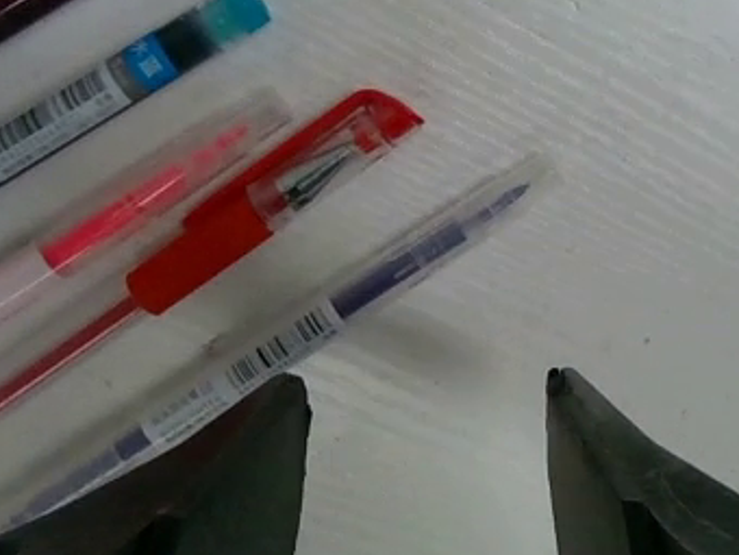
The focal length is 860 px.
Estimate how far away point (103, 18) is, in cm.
15.5
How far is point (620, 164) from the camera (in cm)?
17.3
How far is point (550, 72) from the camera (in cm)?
16.6
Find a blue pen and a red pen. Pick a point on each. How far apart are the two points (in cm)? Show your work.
Blue pen: at (227, 375), depth ≈ 18.0 cm
Red pen: at (246, 212), depth ≈ 16.3 cm
Difference across the image ≈ 3.4 cm
Depth difference = 18.0 - 16.3 = 1.7 cm
Straight-line distance = √(difference across the image² + depth difference²) = √(3.4² + 1.7²) = 3.8 cm
